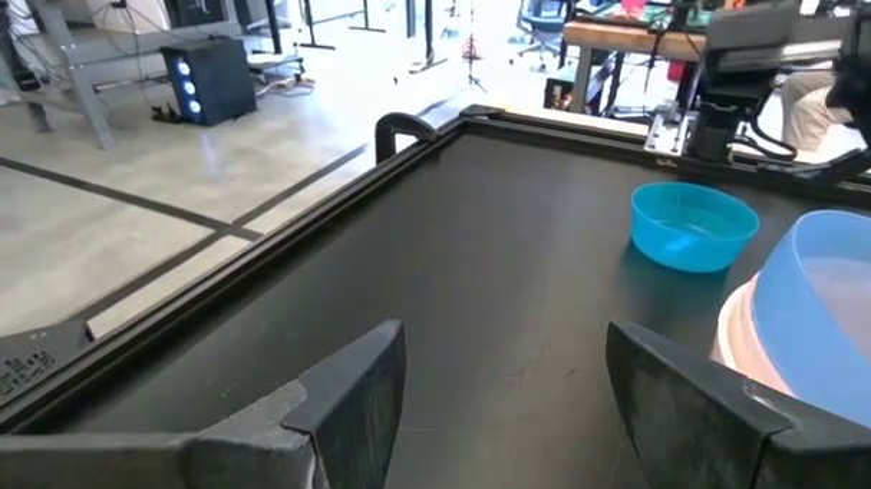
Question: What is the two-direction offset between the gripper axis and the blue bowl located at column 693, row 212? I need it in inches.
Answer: Right by 9.1 inches and down by 2.4 inches.

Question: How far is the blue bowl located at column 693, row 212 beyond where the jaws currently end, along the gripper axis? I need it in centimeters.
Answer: 37.8 centimeters.

